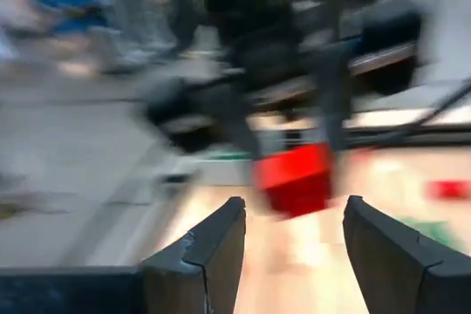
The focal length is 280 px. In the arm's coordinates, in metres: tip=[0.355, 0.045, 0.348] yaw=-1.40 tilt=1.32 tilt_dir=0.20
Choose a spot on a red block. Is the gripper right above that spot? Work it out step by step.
Red block: at (293, 174)
Where the gripper would land: below the picture
Error right in the picture ≈ 0.001 m
Error up in the picture ≈ 0.029 m
Picture right, in the arm's axes = (cos(yaw), sin(yaw)) = (cos(-1.40), sin(-1.40)) = (0.170, -0.985)
Picture up, in the arm's axes = (-sin(yaw), cos(yaw)) = (0.985, 0.170)
Move = error right × picture right + error up × picture up = 0.001 × (0.170, -0.985) + 0.029 × (0.985, 0.170) = (0.029, 0.004) m
New position = tip + move = (0.355, 0.045) + (0.029, 0.004) = (0.384, 0.049) m
Distance to move = √(0.029² + 0.004²) = 0.029 m
Lined up (within 0.02 m)? 0.029 ≥ 0.02, so no
